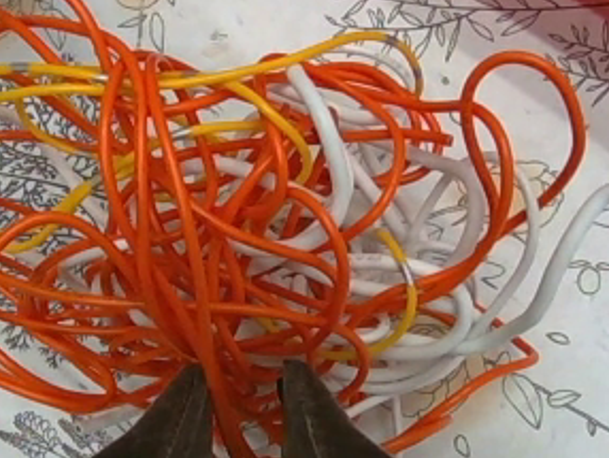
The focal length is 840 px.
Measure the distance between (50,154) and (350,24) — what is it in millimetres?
80

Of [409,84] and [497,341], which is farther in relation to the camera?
[409,84]

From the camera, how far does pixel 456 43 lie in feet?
0.630

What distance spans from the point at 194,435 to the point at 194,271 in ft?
0.116

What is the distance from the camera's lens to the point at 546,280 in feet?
0.572

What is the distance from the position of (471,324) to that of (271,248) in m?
0.047

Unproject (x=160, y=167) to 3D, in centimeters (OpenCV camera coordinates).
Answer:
(-2.4, -1.0, 14.0)

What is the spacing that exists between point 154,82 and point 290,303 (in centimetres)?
4.8

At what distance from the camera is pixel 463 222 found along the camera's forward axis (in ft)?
0.593

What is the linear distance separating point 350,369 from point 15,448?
88 millimetres

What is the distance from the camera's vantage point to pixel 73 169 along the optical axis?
205 mm

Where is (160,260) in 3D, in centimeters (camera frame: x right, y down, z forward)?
(-2.5, 0.6, 14.6)

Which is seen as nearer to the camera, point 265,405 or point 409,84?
point 265,405

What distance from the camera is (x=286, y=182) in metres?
0.146

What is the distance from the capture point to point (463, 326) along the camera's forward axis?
162 mm

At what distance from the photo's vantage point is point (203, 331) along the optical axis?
13.9 cm

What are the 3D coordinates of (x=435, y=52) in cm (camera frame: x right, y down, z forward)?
(2.9, -4.0, 19.3)

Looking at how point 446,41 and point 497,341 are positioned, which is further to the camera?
point 446,41

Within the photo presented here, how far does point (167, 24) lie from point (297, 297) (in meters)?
0.090

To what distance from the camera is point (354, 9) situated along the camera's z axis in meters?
0.199

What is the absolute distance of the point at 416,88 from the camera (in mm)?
191
